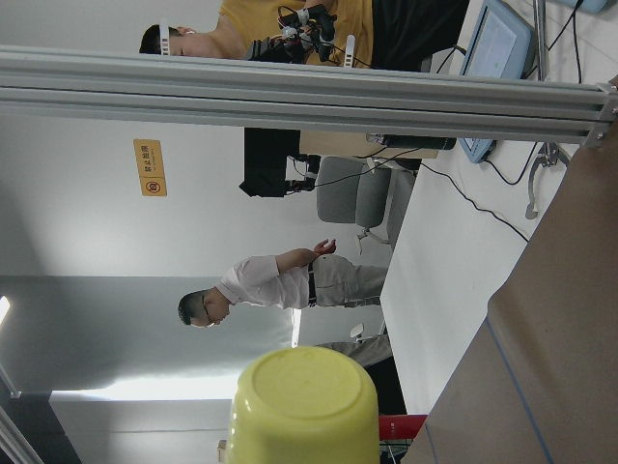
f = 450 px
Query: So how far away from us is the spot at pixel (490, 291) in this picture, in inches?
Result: The z-distance from the camera to the spot at pixel (490, 291) is 38.3 in.
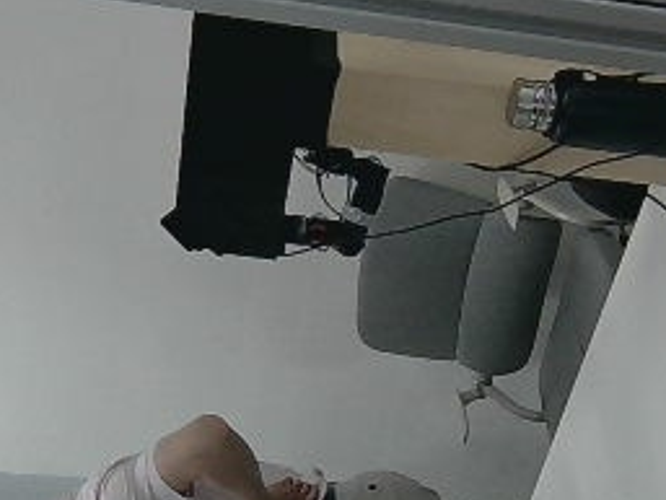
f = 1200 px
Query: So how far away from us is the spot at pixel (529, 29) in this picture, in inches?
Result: The z-distance from the camera to the spot at pixel (529, 29) is 20.0 in.
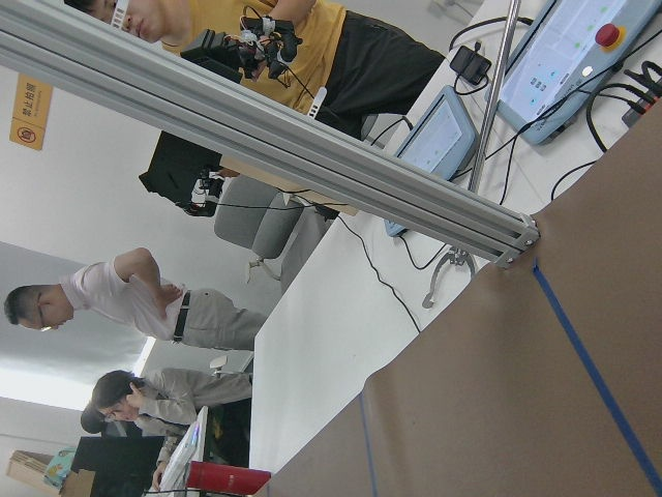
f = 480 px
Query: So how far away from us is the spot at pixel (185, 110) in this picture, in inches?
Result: The z-distance from the camera to the spot at pixel (185, 110) is 16.8 in.
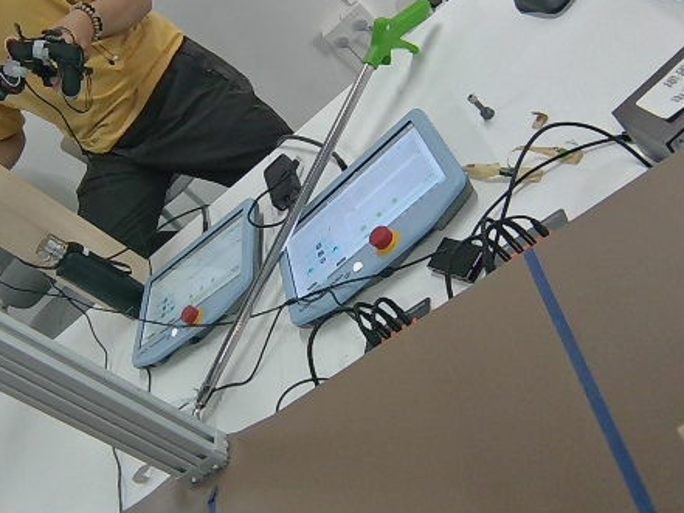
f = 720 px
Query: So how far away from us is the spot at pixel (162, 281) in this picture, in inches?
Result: The z-distance from the camera to the spot at pixel (162, 281) is 51.6 in.
